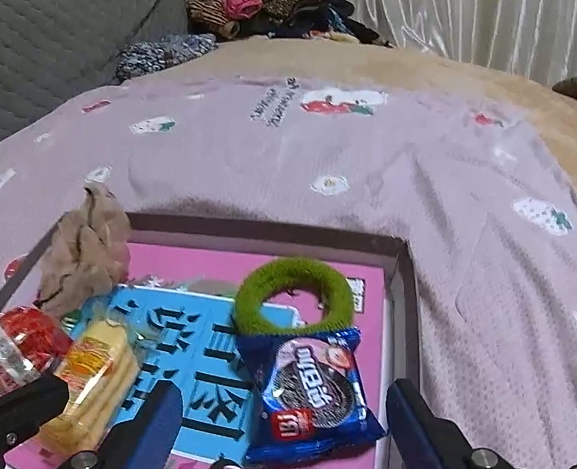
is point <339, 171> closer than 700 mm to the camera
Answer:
yes
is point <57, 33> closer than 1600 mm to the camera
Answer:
yes
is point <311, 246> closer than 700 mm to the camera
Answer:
yes
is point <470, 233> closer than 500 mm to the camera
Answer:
yes
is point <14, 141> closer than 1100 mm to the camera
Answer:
yes
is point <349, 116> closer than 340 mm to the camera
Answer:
no
